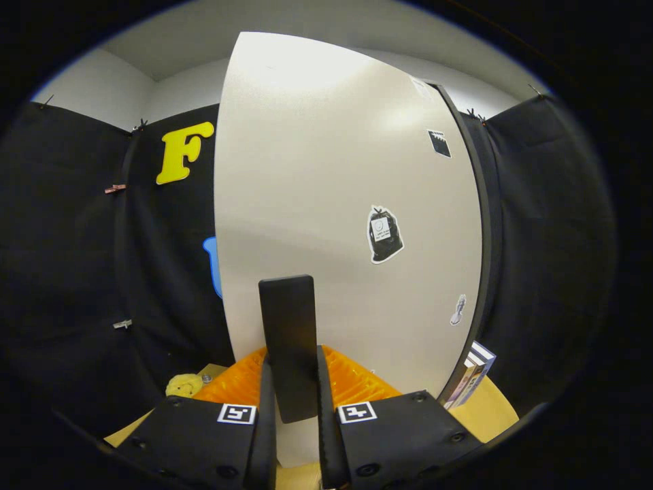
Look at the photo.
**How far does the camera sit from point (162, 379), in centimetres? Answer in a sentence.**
The estimated depth of point (162, 379) from the camera is 55.8 cm.

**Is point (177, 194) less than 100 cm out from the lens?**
yes

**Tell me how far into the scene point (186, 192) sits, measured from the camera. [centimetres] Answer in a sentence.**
The camera is separated from point (186, 192) by 65.4 cm.

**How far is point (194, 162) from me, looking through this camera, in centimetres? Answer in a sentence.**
The distance from the camera to point (194, 162) is 67.2 cm.

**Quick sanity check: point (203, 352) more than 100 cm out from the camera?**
no

